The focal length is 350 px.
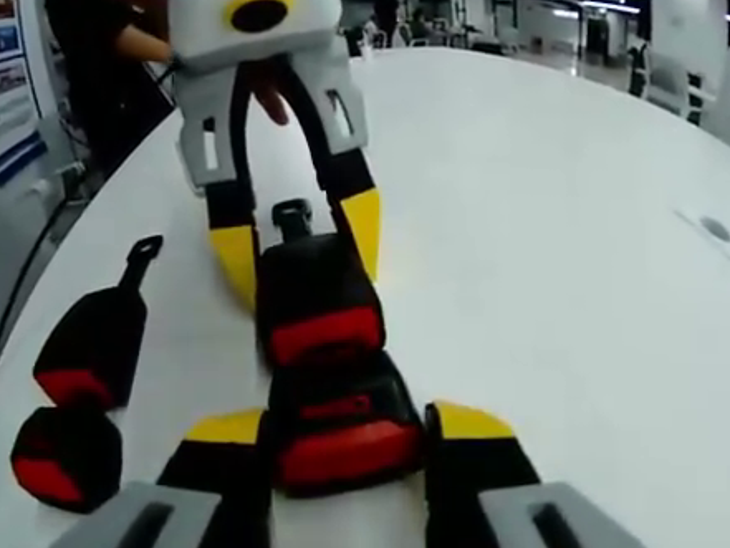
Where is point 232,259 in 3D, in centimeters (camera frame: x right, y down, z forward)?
(-6.3, -0.7, 15.9)

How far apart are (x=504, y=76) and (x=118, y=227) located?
827 mm

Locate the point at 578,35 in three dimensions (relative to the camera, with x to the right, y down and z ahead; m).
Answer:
(3.474, -3.647, 3.771)

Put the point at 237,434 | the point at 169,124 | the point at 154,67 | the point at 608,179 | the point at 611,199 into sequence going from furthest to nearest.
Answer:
the point at 154,67, the point at 169,124, the point at 608,179, the point at 611,199, the point at 237,434

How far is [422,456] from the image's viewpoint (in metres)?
0.102

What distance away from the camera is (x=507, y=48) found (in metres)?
4.250

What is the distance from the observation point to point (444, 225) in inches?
8.90

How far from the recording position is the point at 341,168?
0.165m

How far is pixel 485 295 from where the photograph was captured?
175 millimetres

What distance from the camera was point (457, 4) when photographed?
4288 millimetres

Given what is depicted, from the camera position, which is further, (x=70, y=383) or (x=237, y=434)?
(x=70, y=383)

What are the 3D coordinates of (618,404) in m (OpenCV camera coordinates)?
(0.112, 0.058, 0.116)

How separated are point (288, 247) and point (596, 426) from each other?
168 millimetres

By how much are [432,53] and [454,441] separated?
132.3cm

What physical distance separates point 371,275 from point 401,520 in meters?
0.119

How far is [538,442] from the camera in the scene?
112 mm

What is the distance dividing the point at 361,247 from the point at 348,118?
65 millimetres

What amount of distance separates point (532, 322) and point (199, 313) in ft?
0.574

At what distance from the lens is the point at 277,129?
0.434m

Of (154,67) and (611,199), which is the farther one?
(154,67)

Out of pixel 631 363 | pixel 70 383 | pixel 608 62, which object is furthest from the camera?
pixel 608 62

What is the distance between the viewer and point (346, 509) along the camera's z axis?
0.331ft

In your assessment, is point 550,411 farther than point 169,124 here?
No
